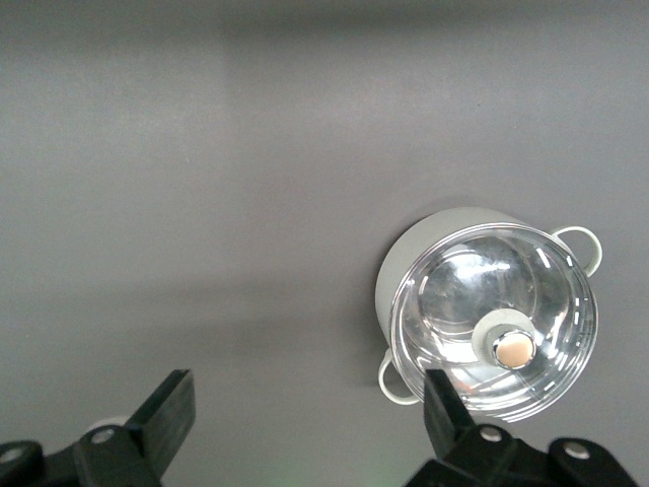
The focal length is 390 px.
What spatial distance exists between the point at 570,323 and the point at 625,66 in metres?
0.353

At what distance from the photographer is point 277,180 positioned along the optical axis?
54.9cm

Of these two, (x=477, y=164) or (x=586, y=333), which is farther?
(x=477, y=164)

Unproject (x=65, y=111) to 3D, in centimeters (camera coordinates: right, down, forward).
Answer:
(-35.5, -18.2, 52.7)

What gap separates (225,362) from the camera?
0.609 meters

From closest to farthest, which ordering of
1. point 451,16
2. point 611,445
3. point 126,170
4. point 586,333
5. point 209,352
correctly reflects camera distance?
point 586,333 → point 451,16 → point 126,170 → point 209,352 → point 611,445

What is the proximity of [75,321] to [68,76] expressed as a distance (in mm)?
350

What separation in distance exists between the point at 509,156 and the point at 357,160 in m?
0.213

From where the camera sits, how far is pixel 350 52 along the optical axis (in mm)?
515

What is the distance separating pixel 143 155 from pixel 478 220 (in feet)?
1.471

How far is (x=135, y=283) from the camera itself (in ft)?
1.902

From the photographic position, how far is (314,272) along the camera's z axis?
0.579 m

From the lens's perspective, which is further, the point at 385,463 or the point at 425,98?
the point at 385,463

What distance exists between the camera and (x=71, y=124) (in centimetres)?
53.1

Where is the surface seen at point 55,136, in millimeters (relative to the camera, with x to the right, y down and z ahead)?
(-374, -149, 534)

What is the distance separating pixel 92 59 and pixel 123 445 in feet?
1.862

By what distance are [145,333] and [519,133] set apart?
0.619 metres

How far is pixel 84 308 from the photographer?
587 mm

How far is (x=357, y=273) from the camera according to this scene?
0.580 m

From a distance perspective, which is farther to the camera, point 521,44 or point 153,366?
point 153,366

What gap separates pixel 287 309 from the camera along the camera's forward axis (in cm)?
59.1

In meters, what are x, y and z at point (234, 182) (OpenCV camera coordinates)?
(-0.129, -0.088, 0.549)

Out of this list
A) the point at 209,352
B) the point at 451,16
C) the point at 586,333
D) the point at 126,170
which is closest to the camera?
the point at 586,333
